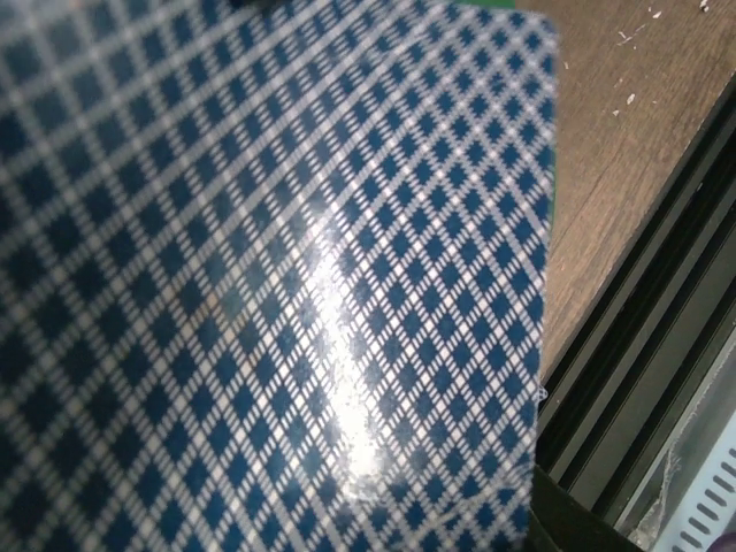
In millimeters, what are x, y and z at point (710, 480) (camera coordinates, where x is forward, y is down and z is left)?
(304, 136, -230)

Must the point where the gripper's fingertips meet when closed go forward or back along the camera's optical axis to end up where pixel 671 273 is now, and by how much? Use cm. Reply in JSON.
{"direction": "forward", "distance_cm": 21.5}

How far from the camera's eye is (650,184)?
0.309 metres

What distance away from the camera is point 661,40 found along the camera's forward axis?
313 millimetres

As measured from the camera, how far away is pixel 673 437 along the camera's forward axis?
302 millimetres

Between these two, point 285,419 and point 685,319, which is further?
point 685,319

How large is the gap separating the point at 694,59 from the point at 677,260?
144 millimetres

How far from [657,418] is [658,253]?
11.3 centimetres

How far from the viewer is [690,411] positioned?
0.304 meters

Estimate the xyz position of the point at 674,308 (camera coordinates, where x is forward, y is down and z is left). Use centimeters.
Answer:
(30.7, 2.0, -20.8)

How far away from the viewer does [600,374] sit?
30.5 cm

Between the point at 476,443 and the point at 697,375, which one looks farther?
the point at 697,375

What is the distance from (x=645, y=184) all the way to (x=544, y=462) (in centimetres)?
20.2

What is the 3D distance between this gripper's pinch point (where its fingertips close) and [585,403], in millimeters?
255

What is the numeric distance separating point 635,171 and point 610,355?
0.128 meters

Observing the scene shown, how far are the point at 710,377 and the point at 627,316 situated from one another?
6.9cm

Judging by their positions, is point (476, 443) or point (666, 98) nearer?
point (476, 443)

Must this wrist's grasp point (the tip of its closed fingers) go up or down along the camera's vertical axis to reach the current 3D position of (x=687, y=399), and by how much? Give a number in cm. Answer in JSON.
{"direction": "down", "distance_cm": 4.7}

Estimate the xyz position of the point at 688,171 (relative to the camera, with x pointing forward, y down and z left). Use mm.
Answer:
(320, -78, -227)

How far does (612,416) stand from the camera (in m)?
0.299

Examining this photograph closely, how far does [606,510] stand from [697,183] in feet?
0.776

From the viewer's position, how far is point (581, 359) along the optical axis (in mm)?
311

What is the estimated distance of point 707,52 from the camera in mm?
317

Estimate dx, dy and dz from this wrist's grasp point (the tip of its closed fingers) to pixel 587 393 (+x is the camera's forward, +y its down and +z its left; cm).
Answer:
(20.9, 4.3, -14.5)

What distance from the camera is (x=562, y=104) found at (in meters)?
0.302
